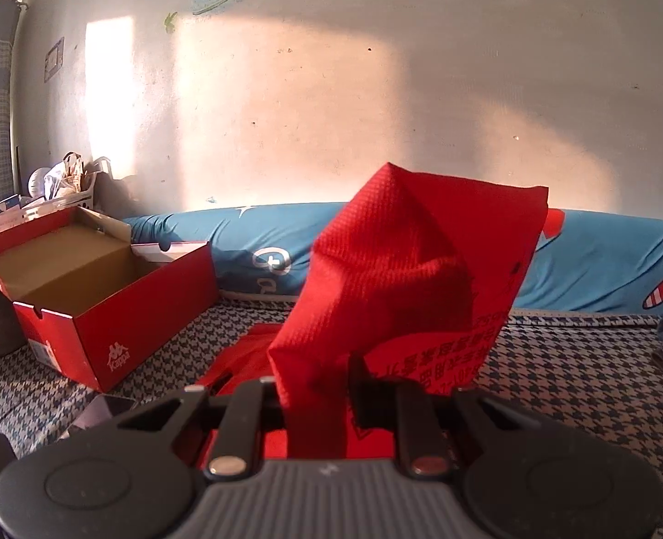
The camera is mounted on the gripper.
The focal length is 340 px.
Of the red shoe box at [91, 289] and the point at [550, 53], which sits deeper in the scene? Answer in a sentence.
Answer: Of the red shoe box at [91, 289] and the point at [550, 53], the one sitting further away is the red shoe box at [91, 289].
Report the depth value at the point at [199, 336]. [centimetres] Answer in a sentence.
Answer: From where the picture was taken, the point at [199, 336] is about 52.4 cm away.
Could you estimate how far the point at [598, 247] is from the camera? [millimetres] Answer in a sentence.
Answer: The point at [598, 247] is at a depth of 440 mm.
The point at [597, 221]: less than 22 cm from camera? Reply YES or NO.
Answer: NO
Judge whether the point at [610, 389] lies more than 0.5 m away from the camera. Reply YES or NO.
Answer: NO
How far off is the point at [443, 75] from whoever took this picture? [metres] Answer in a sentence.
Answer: Measured from the camera, the point at [443, 75] is 0.529 m away.
